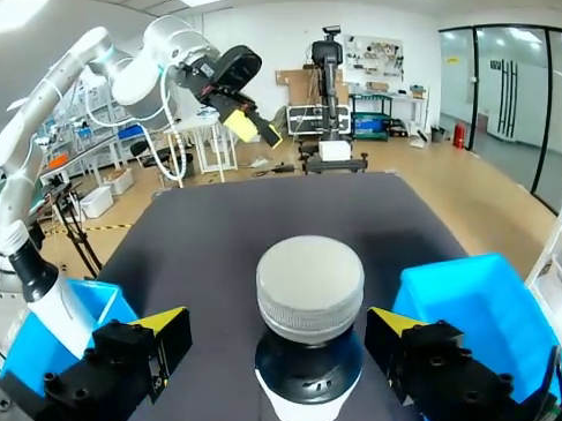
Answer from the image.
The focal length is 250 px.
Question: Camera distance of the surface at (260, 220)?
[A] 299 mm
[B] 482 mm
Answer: B

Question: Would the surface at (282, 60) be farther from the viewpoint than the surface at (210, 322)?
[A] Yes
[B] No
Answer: A

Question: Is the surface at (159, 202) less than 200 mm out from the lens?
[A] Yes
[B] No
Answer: B

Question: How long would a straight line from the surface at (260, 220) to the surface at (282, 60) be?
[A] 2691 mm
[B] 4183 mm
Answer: B

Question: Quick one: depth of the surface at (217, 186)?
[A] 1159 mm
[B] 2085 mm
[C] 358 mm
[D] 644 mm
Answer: D

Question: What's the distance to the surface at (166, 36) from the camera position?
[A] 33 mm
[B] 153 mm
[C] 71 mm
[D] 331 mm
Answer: D

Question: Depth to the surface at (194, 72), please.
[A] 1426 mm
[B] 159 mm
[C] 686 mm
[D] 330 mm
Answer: D

